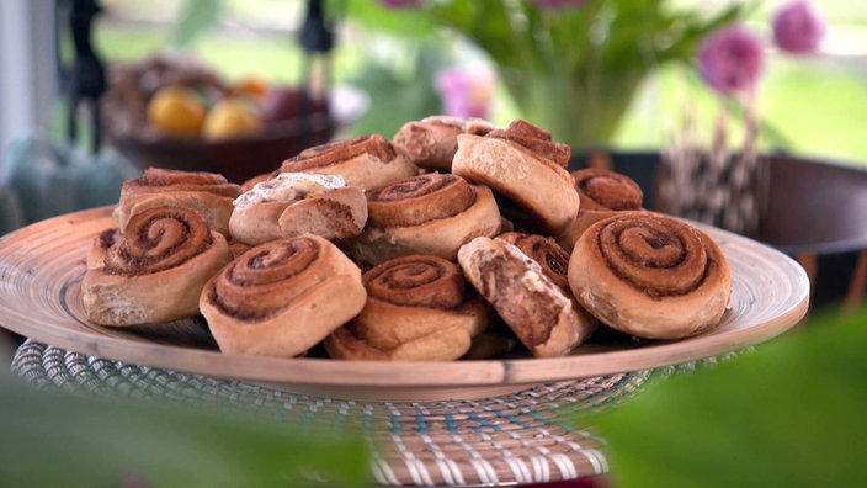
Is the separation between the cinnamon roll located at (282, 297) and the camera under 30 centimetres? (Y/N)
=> N
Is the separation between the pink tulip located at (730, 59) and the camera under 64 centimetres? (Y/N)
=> N
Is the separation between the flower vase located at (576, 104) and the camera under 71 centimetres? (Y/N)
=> N
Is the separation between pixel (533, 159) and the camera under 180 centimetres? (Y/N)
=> Y
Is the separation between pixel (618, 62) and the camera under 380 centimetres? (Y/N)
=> Y
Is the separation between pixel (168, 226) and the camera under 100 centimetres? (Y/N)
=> Y
